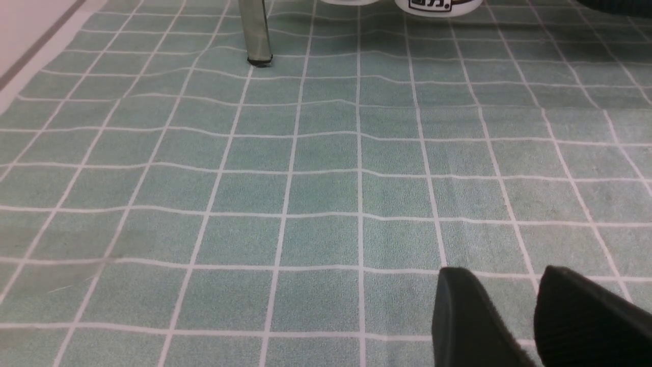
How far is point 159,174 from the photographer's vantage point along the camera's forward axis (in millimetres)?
330

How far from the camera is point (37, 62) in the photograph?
45.4cm

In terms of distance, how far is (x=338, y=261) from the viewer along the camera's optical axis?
0.27m

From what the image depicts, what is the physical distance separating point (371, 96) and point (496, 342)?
335 mm

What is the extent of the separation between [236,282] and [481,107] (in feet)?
0.82

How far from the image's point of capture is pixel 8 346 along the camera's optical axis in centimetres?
23.4

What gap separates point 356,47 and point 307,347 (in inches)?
12.99

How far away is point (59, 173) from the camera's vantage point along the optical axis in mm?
333

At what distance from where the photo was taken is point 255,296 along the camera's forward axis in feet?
0.84

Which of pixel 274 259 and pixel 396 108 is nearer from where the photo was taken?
pixel 274 259

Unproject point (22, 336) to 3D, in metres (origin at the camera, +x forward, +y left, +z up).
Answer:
(0.238, 0.159, -0.076)

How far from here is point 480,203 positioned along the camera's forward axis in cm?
30.5

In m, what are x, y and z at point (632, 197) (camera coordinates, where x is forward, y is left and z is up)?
(0.306, -0.201, -0.005)

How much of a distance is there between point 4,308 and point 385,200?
23.0 cm

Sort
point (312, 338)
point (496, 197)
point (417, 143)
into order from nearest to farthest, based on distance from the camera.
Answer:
point (312, 338), point (496, 197), point (417, 143)

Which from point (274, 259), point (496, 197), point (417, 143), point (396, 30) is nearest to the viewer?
point (274, 259)

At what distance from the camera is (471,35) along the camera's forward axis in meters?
0.49

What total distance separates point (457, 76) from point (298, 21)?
0.20 m

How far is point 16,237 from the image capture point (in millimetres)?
288

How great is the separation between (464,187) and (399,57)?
0.621 ft

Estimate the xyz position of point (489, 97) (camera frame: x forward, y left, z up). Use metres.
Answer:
(0.398, -0.138, 0.079)

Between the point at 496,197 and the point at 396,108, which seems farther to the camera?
the point at 396,108

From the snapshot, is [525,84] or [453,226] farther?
[525,84]
